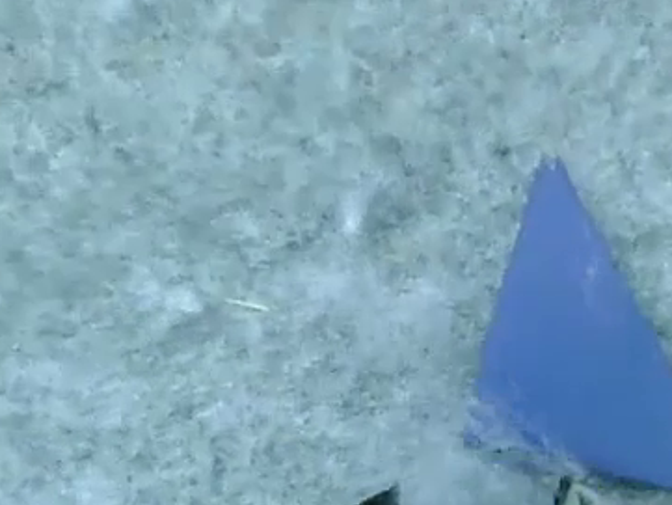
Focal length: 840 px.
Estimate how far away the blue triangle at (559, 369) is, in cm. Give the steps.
Real size ≈ 3.3 cm
Edge pixels: (471, 416), (651, 322)
Apparent size = √((651 − 471)² + (416 − 322)²) = 203 px
Distance = focal length × real size / apparent size = 840 × 3.3 / 203 = 13.7 cm
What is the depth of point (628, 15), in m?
0.115
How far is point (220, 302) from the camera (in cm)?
12.8
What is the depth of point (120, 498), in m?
0.141
